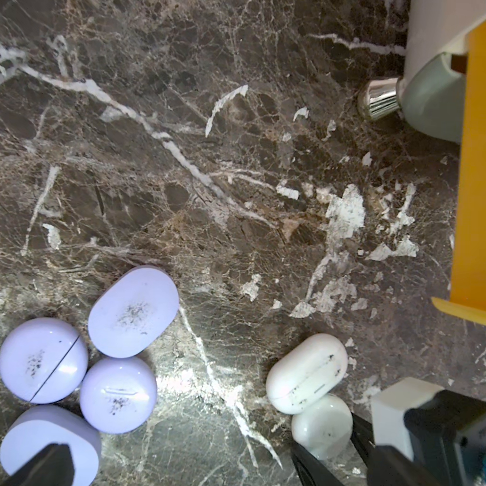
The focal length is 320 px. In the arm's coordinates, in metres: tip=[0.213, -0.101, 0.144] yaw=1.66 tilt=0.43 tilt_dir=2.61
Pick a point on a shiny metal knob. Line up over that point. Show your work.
Shiny metal knob: at (378, 97)
Going straight down, the gripper lands at: (170, 334)
Gap right in the image: about 0.139 m
Gap up in the image: about 0.150 m
Image right, in the arm's axes = (cos(yaw), sin(yaw)) = (cos(1.66), sin(1.66)) = (-0.089, 0.996)
Image up, in the arm's axes = (-sin(yaw), cos(yaw)) = (-0.996, -0.089)
Move = gap right * image right + gap up * image up = 0.139 * (-0.089, 0.996) + 0.150 * (-0.996, -0.089) = (-0.162, 0.125) m
Target = tip + move = (0.213, -0.101) + (-0.162, 0.125) = (0.051, 0.024) m
Length of the move = sqrt((-0.162)^2 + 0.125^2) = 0.205 m
Lined up before the move (within 0.02 m)? 0.205 >= 0.02, so no
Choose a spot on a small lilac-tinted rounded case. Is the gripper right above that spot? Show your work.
Small lilac-tinted rounded case: at (118, 395)
Going straight down, the gripper lands at: (170, 334)
Gap right in the image: about -0.035 m
Gap up in the image: about -0.030 m
Image right, in the arm's axes = (cos(yaw), sin(yaw)) = (cos(1.66), sin(1.66)) = (-0.089, 0.996)
Image up, in the arm's axes = (-sin(yaw), cos(yaw)) = (-0.996, -0.089)
Move = gap right * image right + gap up * image up = -0.035 * (-0.089, 0.996) + (-0.030) * (-0.996, -0.089) = (0.033, -0.032) m
Target = tip + move = (0.213, -0.101) + (0.033, -0.032) = (0.246, -0.133) m
Length of the move = sqrt(0.033^2 + (-0.032)^2) = 0.046 m
Lined up (within 0.02 m)? 0.046 >= 0.02, so no
